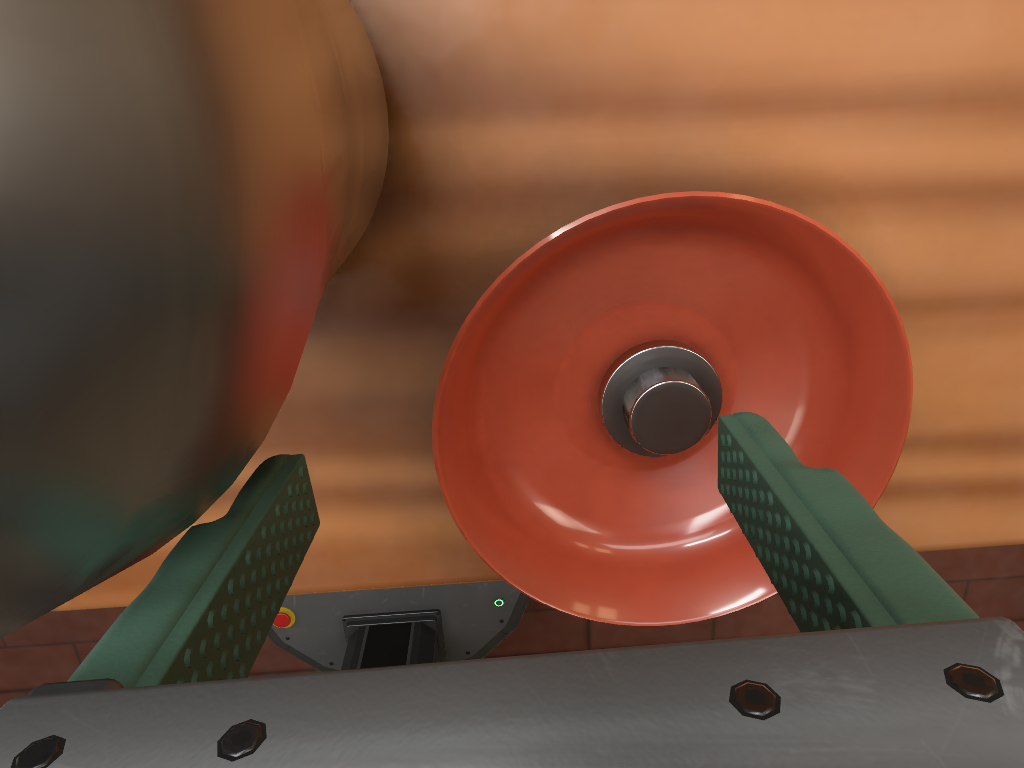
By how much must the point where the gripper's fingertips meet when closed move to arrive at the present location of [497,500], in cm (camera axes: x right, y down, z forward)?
(-0.7, 3.2, 14.3)

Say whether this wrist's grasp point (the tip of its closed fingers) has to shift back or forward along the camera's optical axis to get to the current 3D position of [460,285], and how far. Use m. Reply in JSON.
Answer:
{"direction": "forward", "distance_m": 0.134}

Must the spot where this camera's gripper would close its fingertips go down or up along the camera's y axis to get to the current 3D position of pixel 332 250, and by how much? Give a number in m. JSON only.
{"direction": "up", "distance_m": 0.049}

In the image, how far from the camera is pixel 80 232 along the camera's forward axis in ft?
0.241

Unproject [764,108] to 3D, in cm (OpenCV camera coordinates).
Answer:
(10.2, -11.2, 27.4)

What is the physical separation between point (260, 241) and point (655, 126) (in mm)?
220

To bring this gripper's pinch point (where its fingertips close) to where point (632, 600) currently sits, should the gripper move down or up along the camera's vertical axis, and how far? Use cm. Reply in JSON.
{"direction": "down", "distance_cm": 7.9}

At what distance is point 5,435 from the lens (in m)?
0.078

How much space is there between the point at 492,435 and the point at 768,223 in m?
0.143

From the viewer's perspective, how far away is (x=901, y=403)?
0.876ft

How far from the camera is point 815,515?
0.376 feet

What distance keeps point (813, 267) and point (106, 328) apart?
9.89 inches

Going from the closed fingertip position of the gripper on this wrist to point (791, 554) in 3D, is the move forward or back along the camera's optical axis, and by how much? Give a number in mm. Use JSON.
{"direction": "back", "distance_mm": 45}

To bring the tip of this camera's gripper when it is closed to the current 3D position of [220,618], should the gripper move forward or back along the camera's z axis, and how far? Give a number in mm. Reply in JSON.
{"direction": "back", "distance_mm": 50}

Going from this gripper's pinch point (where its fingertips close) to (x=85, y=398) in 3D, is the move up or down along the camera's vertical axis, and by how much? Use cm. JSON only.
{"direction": "up", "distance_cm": 1.9}

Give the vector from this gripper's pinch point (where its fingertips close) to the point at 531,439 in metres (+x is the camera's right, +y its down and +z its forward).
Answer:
(0.009, 0.005, 0.151)

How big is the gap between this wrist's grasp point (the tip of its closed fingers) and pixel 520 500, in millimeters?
157

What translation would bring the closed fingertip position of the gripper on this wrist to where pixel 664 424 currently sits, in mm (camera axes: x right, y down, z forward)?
(66, -3, 130)

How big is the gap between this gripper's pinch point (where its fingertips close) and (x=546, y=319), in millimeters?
138

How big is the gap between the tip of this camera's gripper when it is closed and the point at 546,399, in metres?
0.149
